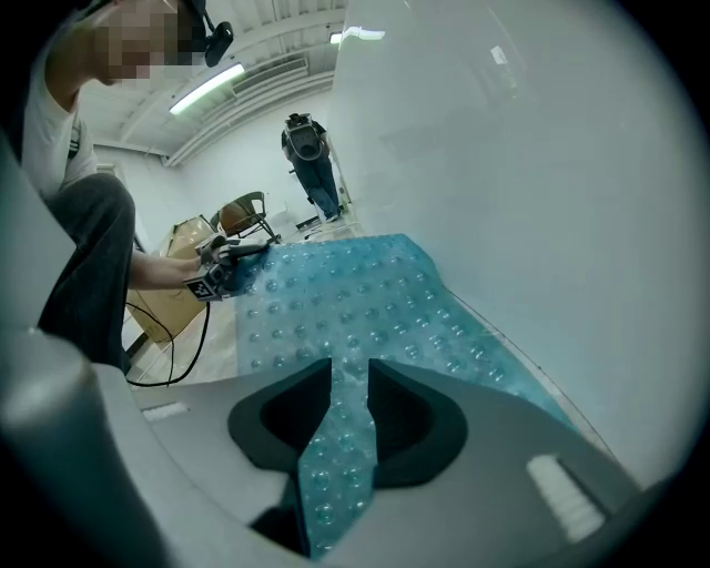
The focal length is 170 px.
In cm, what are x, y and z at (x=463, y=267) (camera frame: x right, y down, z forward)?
(17.1, -1.9, 23.2)

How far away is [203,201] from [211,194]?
0.745 feet

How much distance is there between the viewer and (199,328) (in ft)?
2.150

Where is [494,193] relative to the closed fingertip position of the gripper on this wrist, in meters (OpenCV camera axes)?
(0.147, -0.138, 0.019)

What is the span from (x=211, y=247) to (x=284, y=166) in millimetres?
3222

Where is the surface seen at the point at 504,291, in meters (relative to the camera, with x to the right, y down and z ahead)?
(0.184, 0.014, 0.163)

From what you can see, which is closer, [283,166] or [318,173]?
[318,173]

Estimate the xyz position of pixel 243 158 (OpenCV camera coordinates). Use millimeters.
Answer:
(-2029, -2269, 2380)

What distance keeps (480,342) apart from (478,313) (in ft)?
0.170

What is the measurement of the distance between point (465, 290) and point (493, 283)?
0.071 metres

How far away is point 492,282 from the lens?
18.0 centimetres

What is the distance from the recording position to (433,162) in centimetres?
18.6

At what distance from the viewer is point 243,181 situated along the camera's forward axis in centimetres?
255.9

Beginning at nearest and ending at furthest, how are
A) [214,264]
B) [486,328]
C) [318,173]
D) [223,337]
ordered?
[486,328] < [214,264] < [223,337] < [318,173]

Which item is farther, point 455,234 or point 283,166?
point 283,166

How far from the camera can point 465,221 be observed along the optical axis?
0.185m

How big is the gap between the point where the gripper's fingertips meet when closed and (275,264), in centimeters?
25.7

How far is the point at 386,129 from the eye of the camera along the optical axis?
0.234 metres

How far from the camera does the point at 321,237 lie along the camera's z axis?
125.7 cm

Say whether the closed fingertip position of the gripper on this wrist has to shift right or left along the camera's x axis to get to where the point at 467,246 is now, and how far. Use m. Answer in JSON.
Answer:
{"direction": "right", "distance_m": 0.166}

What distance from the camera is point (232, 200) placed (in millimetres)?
2652

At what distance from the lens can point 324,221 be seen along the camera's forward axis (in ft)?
7.757

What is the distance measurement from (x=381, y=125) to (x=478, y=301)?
0.348 metres

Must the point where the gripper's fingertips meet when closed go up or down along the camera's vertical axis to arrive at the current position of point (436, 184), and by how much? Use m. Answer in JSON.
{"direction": "up", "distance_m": 0.188}

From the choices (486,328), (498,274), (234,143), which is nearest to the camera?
(498,274)

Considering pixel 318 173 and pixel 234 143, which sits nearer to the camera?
pixel 318 173

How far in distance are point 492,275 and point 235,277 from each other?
1.392 feet
